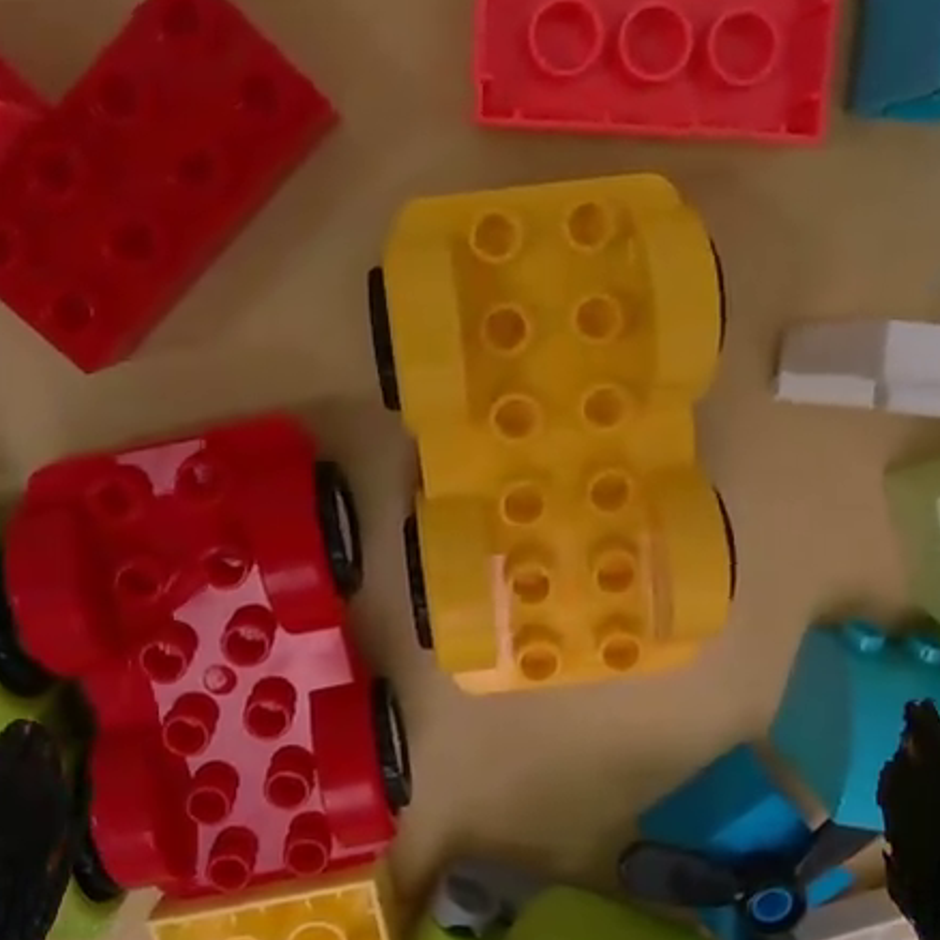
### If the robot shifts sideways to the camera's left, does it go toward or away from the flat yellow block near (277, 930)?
Toward.

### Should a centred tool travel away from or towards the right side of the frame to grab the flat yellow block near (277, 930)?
Away from.

